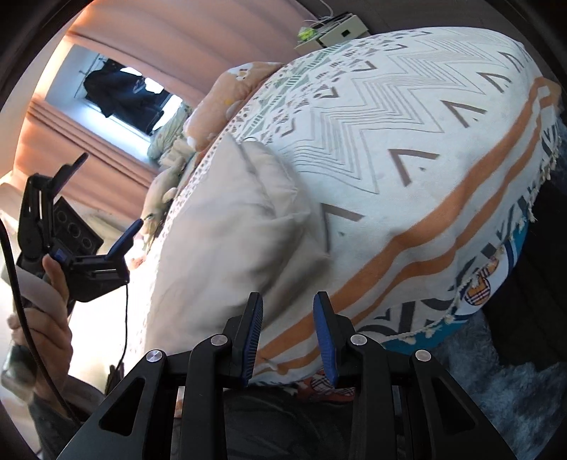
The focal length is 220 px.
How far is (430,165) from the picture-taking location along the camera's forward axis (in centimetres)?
12.6

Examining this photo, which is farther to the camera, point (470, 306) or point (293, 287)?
point (470, 306)

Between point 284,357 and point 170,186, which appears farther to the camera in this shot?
point 170,186

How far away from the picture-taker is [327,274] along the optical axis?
154 mm

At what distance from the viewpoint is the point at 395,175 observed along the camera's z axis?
0.467 feet

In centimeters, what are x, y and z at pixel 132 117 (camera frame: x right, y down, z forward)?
(-144.1, -118.8, 141.3)

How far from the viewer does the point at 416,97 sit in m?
0.151

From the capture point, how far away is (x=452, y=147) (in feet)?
0.381

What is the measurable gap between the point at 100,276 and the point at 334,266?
9.00 inches

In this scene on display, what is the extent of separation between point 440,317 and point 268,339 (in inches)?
6.63

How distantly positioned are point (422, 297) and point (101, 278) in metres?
0.307

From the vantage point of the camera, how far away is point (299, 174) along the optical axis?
0.214 m

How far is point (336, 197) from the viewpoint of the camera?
0.168 metres

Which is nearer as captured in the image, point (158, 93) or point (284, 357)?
point (284, 357)

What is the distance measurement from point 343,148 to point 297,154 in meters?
0.062

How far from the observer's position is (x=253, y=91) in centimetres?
88.4

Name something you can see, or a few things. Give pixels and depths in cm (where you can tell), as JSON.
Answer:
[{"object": "garment", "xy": [233, 233]}, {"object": "cover", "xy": [407, 141], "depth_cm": 14.5}]

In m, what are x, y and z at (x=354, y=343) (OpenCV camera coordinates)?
(0.024, 0.036, 0.071)
